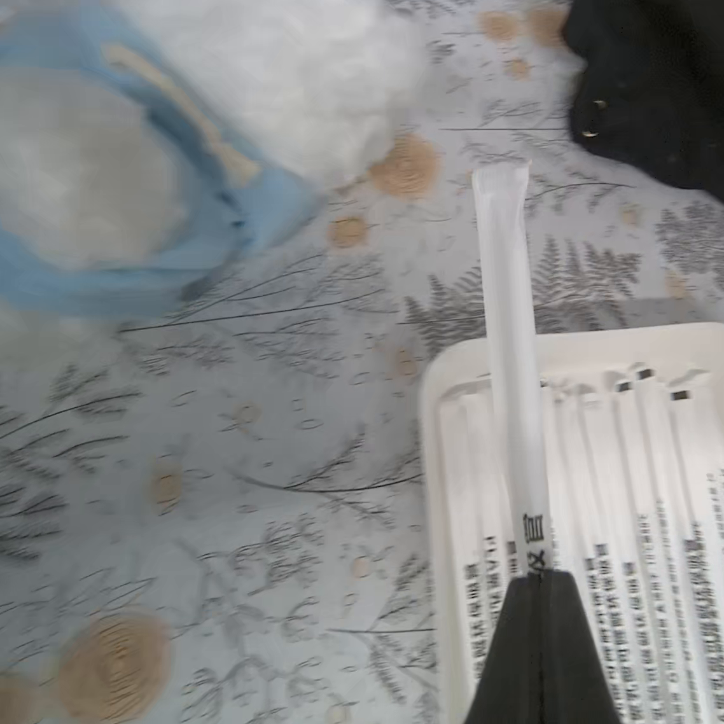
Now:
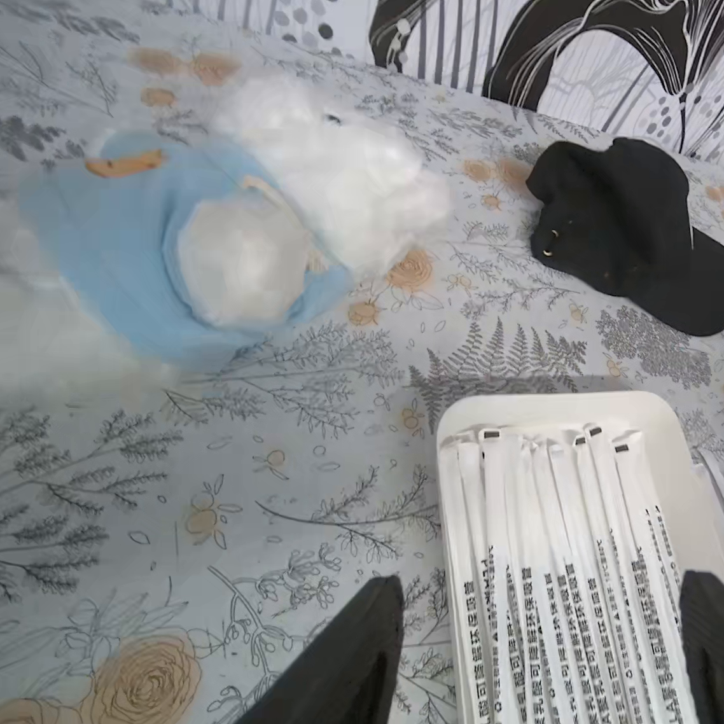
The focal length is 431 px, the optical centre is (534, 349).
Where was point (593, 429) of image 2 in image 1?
[643, 371]
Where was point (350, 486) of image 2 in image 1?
[334, 446]
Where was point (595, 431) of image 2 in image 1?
[644, 374]
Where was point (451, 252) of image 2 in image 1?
[461, 144]
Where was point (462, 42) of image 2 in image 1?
out of view
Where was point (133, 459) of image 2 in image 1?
[90, 420]
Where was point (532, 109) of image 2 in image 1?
out of view
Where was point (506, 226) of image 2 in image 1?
[537, 100]
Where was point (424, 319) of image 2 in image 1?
[424, 235]
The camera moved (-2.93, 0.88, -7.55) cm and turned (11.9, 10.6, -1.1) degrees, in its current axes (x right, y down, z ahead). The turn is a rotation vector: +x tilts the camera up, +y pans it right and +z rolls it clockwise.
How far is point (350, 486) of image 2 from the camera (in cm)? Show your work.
Match in image 1: (334, 446)
Lens distortion: small, but non-square pixels can throw off triangulation
Estimated depth ~ 25.7 cm
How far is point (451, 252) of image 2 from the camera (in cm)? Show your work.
Match in image 1: (461, 144)
Lens distortion: small, but non-square pixels can throw off triangulation
Estimated depth ~ 36.7 cm
